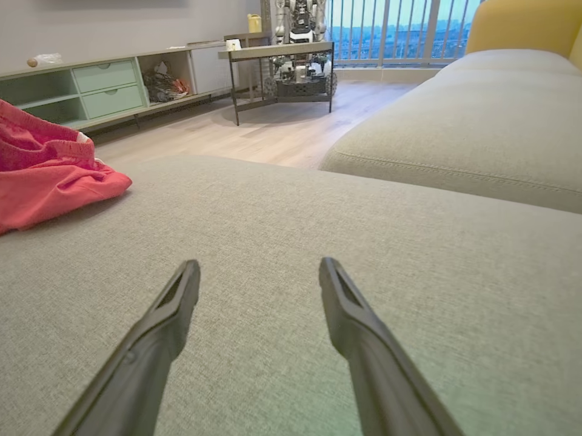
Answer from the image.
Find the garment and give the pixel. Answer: x=12, y=176
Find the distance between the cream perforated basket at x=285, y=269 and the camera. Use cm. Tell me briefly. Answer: I can't tell, because I don't see any cream perforated basket.
